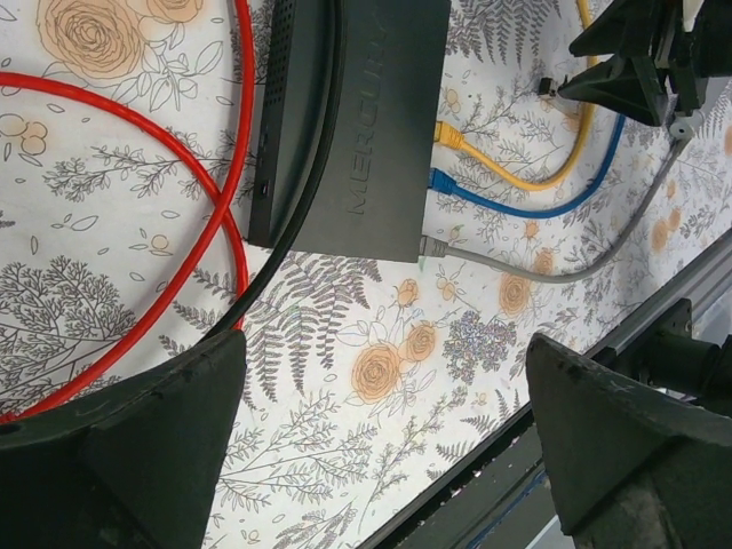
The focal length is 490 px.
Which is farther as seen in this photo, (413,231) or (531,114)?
(531,114)

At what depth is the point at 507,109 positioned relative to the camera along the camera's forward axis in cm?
36.9

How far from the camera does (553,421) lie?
120 mm

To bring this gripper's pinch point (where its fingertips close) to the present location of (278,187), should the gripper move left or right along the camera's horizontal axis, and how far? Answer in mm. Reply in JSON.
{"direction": "left", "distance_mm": 48}

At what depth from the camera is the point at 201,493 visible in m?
0.116

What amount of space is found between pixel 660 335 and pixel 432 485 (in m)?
0.342

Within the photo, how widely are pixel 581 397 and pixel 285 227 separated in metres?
0.178

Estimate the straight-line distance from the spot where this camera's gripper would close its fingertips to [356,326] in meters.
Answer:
0.166

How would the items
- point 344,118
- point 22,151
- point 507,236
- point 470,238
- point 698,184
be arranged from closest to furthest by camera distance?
point 22,151
point 344,118
point 470,238
point 507,236
point 698,184

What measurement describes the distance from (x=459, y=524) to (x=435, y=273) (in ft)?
0.708

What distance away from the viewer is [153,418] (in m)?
0.093

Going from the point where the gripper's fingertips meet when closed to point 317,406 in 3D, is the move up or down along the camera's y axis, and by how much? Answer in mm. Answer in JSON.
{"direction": "down", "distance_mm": 61}

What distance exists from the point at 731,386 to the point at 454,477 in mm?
296

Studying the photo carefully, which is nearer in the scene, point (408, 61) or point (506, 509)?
point (408, 61)

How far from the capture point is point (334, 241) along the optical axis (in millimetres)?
267

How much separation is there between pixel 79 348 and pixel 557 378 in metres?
0.207

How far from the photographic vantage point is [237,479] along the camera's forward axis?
0.917 feet

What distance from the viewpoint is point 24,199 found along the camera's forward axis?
20.7 cm

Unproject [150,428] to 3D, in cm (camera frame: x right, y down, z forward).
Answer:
(-4.0, 2.8, 9.2)

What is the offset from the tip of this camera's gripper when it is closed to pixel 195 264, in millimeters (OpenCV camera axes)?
(-87, -25, 92)

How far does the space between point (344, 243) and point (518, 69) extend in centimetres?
21.4

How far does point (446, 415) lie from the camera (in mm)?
374

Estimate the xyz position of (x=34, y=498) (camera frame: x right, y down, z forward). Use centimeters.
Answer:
(-4.2, 2.8, 6.3)

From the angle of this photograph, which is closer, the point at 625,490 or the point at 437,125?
the point at 625,490

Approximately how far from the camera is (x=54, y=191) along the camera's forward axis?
21.3 cm

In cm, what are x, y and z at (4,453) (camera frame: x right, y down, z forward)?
(-4.2, 2.1, 5.8)

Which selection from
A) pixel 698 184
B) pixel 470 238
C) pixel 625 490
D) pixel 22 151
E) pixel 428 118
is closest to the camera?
pixel 625 490
